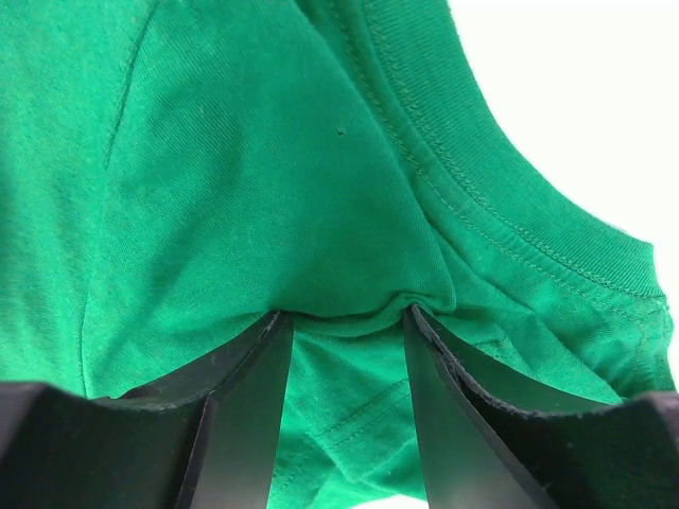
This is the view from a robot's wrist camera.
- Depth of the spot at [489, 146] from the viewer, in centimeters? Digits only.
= 11.5
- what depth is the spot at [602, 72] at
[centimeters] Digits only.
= 10.7
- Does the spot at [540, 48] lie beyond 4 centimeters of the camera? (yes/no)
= yes
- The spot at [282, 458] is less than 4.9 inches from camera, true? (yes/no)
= no
